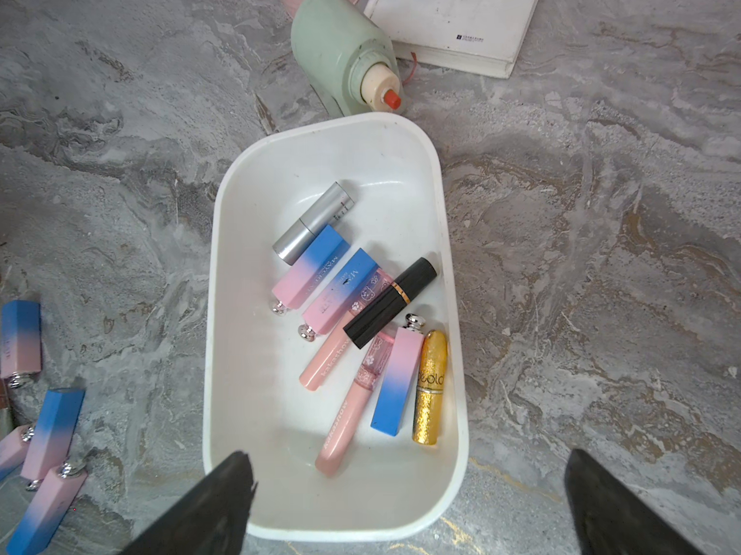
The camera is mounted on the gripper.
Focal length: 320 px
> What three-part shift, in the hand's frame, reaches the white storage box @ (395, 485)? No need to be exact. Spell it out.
left one inch, then down five inches, then forward three inches
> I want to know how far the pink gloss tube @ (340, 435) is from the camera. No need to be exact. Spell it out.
ten inches
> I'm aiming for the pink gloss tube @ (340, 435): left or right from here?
left
